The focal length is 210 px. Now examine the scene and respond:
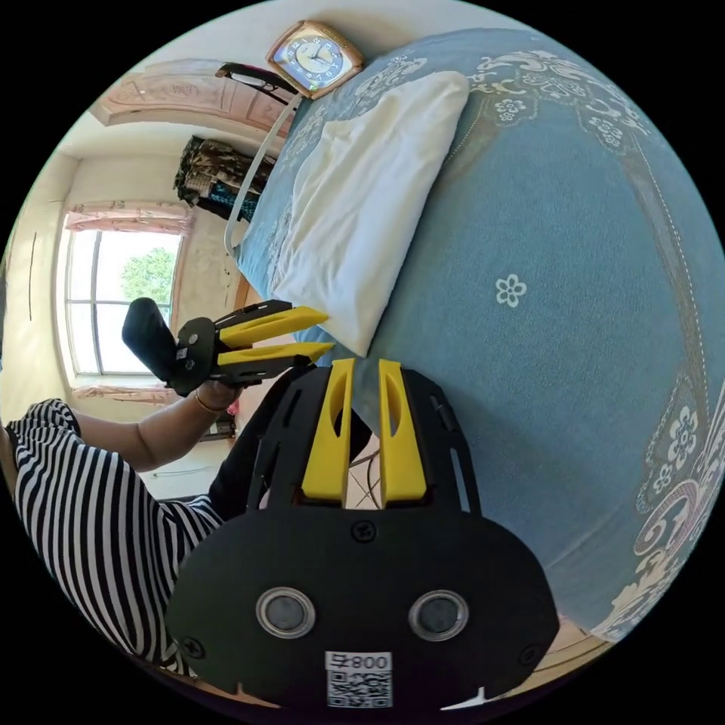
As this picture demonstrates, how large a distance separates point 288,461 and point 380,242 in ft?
0.750

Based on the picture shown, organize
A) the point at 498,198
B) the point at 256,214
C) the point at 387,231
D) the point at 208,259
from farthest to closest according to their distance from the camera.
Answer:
the point at 208,259 → the point at 256,214 → the point at 387,231 → the point at 498,198

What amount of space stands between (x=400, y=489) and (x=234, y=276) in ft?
12.215

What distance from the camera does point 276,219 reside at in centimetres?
53.9

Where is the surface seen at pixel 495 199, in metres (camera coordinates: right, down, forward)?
(0.123, -0.154, 0.133)

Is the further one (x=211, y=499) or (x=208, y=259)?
(x=208, y=259)

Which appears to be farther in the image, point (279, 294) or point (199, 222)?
point (199, 222)

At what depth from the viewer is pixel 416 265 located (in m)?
0.197

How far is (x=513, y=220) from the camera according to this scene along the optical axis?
12.4 centimetres

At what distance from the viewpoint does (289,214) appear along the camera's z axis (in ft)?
1.518

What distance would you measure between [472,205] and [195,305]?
3.786 m

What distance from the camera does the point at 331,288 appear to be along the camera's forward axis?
0.267 metres

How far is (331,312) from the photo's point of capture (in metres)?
0.263

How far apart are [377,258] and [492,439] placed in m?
0.207

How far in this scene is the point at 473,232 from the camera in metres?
0.152

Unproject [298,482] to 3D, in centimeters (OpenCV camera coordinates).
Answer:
(-2.0, 3.7, 6.1)

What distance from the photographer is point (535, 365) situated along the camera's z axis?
120mm

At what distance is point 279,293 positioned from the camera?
1.252ft

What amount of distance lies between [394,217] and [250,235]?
34.13 inches

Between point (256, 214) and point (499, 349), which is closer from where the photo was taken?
point (499, 349)

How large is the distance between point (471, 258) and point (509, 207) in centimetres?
6.5

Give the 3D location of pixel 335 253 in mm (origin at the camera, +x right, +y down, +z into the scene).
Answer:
(-35, -155, 263)

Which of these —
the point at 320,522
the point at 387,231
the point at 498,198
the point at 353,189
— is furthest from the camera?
the point at 353,189
